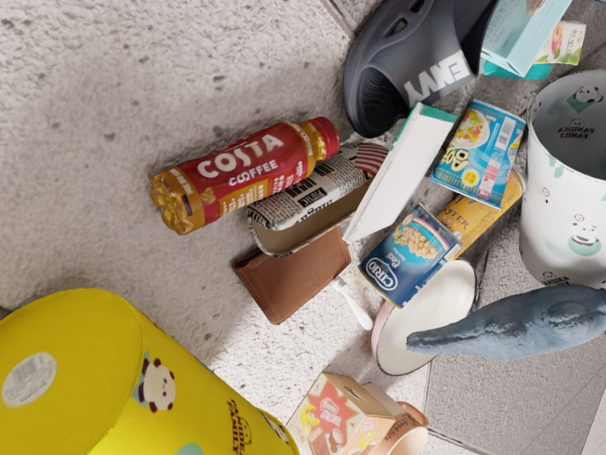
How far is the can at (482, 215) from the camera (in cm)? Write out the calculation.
Endpoints: (449, 257), (524, 187)
Actual span ≈ 13.4 cm
Span in pixels = √((524 - 449)² + (257 - 187)²) = 103 px
Focal length ≈ 750 px
Distance = focal length · actual span / span in pixels = 750 · 13.4 / 103 = 97.6 cm
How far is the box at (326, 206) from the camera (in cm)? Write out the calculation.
Endpoints: (252, 237), (388, 150)
Actual span ≈ 15.9 cm
Span in pixels = √((388 - 252)² + (237 - 150)²) = 161 px
Distance = focal length · actual span / span in pixels = 750 · 15.9 / 161 = 74.1 cm
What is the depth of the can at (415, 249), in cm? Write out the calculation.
Endpoints: (442, 223), (376, 290)
Actual span ≈ 11.2 cm
Span in pixels = √((442 - 376)² + (290 - 223)²) = 94 px
Distance = focal length · actual span / span in pixels = 750 · 11.2 / 94 = 89.4 cm
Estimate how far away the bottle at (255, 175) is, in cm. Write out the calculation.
Endpoints: (157, 210), (335, 129)
Actual span ≈ 17.7 cm
Span in pixels = √((335 - 157)² + (210 - 129)²) = 196 px
Distance = focal length · actual span / span in pixels = 750 · 17.7 / 196 = 67.7 cm
